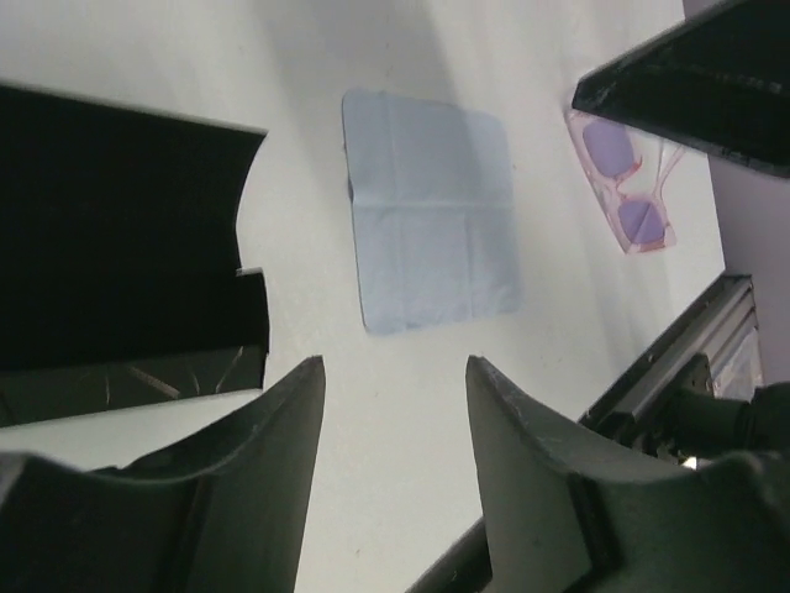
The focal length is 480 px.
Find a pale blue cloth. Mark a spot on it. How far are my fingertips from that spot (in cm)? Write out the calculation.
Where the fingertips would meet: at (393, 357), depth ≈ 14.9 cm
Pale blue cloth: at (428, 163), depth ≈ 29.3 cm
Ahead = object depth - fingertip depth = 29.3 - 14.9 = 14.4 cm
Right of the fingertips ≈ 2.0 cm
Down from the fingertips ≈ -10.1 cm
Straight-line distance = √(ahead² + right² + down²) = √(14.4² + 2.0² + (-10.1)²) = 17.7 cm
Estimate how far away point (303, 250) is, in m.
0.239
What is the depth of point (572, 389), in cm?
38.8
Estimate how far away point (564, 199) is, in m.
0.386
